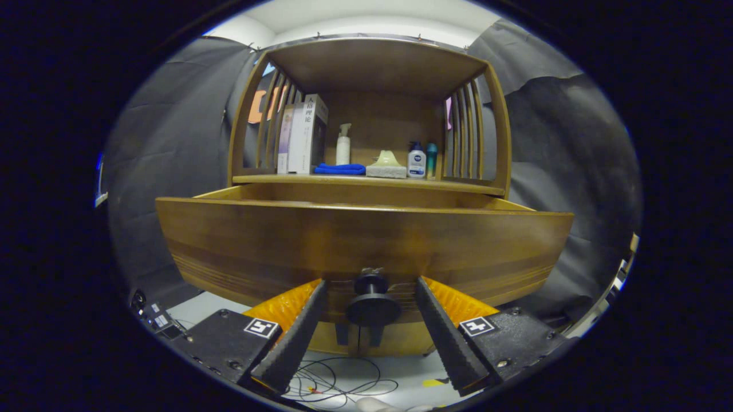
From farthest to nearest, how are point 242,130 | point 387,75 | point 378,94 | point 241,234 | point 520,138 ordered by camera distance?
1. point 520,138
2. point 378,94
3. point 387,75
4. point 242,130
5. point 241,234

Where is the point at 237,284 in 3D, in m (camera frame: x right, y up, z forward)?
(-0.143, -0.087, 0.148)

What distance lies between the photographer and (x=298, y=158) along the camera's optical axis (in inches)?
17.83

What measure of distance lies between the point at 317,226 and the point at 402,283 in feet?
0.29

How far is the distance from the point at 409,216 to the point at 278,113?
53.0cm

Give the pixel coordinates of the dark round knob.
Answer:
(373, 301)

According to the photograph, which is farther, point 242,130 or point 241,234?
point 242,130

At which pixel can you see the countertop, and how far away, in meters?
[366, 179], 0.290 meters

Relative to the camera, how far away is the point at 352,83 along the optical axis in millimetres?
480

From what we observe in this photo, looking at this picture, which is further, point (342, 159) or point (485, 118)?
point (485, 118)

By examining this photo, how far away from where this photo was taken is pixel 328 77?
0.42 meters

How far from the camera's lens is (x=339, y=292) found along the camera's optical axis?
0.485 feet

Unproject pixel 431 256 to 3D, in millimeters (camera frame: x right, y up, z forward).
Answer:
(48, -39, 141)

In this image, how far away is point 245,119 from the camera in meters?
0.27

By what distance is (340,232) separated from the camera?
13.3 centimetres

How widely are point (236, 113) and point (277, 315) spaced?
39.9 centimetres

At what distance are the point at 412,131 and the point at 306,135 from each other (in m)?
0.36

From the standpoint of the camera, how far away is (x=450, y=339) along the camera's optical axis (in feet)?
0.21

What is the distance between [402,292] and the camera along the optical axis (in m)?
0.15
